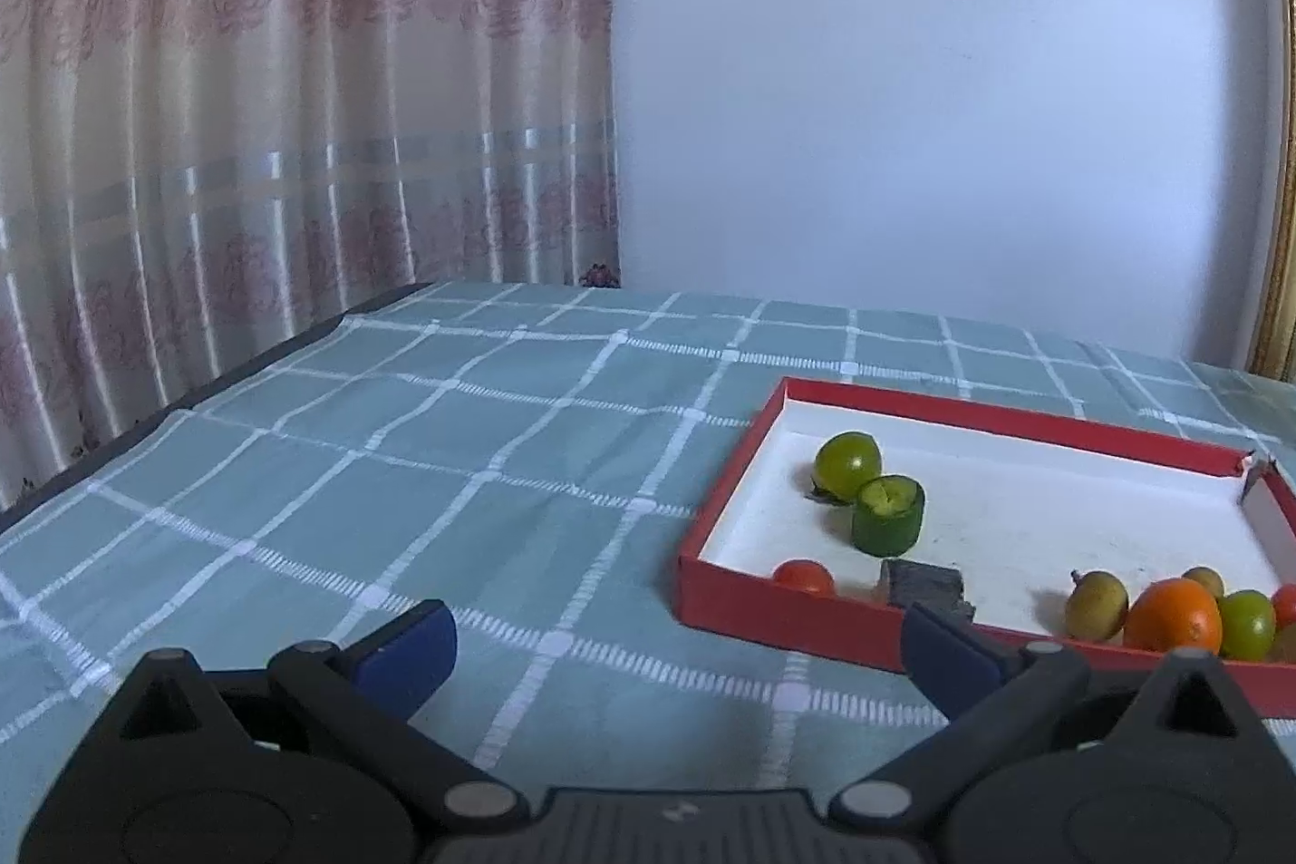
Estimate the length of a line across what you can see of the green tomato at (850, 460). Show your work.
Physical size ~ 3.6 cm
Opposite edges: (819, 490), (873, 438)
Apparent size = sqrt((873 - 819)**2 + (490 - 438)**2) = 75 px
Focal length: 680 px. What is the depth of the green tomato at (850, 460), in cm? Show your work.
Distance from the camera = focal length * physical size / apparent size = 680 * 3.6 / 75 = 32.6 cm
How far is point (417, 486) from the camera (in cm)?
33.7
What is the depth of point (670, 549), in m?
0.296
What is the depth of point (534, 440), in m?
0.384
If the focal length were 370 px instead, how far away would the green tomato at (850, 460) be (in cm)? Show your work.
Distance from the camera = focal length * physical size / apparent size = 370 * 3.6 / 75 = 17.8 cm
